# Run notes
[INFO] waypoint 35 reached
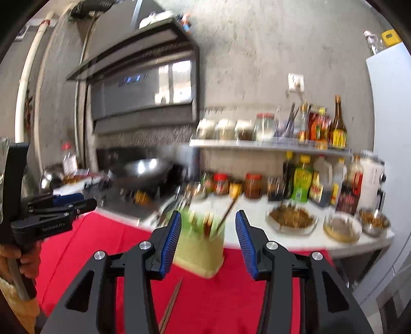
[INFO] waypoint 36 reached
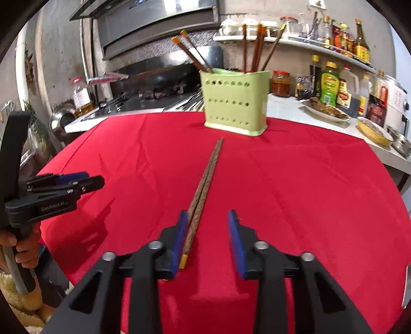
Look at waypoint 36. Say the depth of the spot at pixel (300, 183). Somewhere near 20.3 cm.
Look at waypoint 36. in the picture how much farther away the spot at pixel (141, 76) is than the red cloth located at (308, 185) The spot at pixel (141, 76) is farther by 31.4 cm.
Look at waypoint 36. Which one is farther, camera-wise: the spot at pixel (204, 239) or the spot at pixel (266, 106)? I'd go with the spot at pixel (266, 106).
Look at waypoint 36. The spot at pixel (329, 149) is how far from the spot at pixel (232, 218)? Looks like 30.6 cm.
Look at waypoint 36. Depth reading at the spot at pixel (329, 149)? The spot at pixel (329, 149) sits about 26.6 cm away.
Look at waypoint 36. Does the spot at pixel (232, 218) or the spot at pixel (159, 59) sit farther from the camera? The spot at pixel (159, 59) is deeper.
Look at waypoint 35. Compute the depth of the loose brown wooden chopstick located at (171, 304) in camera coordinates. Depth: 25.8 cm.
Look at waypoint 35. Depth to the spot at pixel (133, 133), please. Maybe 95.6 cm.
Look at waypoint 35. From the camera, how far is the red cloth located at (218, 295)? Around 28.8 cm.
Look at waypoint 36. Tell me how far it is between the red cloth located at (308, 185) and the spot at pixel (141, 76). My estimate is 66.9 cm.
